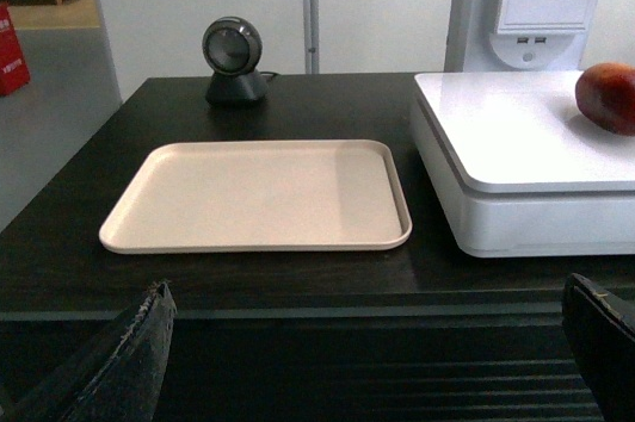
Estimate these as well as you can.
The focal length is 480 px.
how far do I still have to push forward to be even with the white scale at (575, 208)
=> 24.7 cm
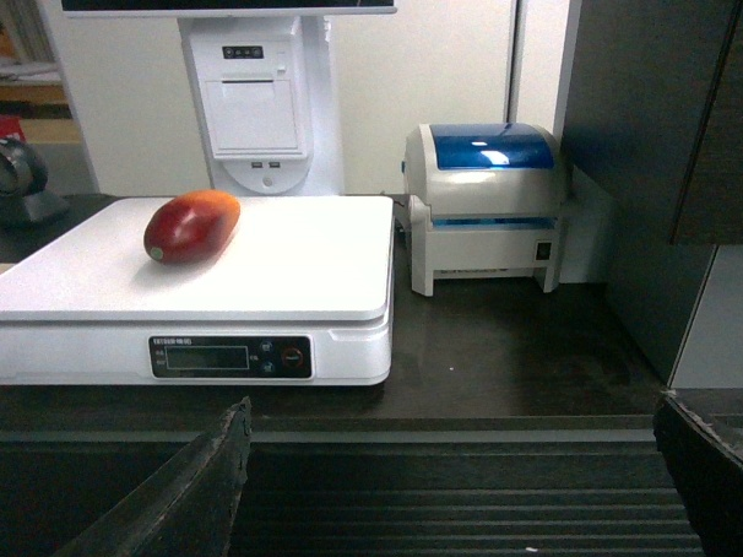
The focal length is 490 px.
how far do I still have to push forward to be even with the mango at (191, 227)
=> 31.8 cm
